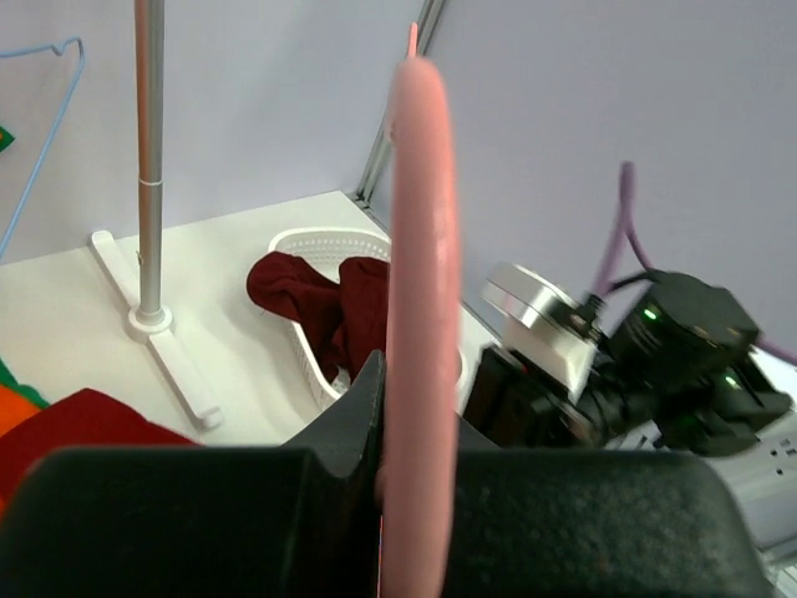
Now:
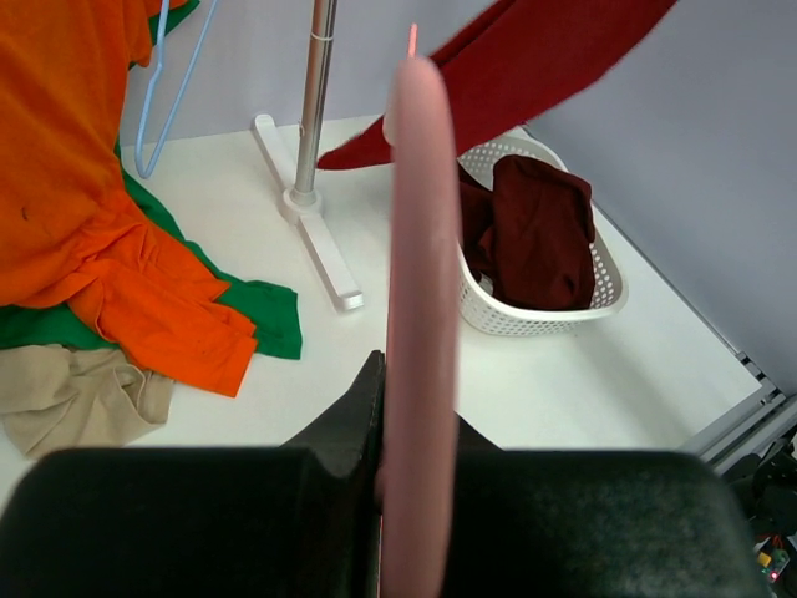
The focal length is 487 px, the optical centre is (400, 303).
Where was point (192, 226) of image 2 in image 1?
[24, 364]
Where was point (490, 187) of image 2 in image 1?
[340, 276]
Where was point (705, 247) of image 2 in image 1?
hidden
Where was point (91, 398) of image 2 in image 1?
out of view
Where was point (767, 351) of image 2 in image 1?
hidden
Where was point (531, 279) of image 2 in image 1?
hidden
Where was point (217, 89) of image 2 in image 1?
[43, 213]
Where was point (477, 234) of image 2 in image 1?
[329, 334]
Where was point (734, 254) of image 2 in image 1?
hidden
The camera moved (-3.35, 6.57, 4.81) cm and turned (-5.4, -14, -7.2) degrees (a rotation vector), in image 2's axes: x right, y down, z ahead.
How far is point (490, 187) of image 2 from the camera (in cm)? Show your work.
Same point in image 1: (340, 276)
Lens distortion: small
Without the rotation = (340, 276) rotated by (5.4, 14, 7.2) degrees = (466, 230)
Shift in y = 230 - 187 = 43 px
Pixels from centre = 230 - 303 = -73 px
Depth = (focal length * move down - pixels from centre * move ahead) / shift = (487 * 6.57 - (-73) * 4.81) / 43 = (3199.59 - (-351.13)) / 43 = 3550.72 / 43 = 82.6 cm
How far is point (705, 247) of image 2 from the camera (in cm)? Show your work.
Same point in image 1: hidden, so can't triangulate
Estimated depth ≈ 81.4 cm
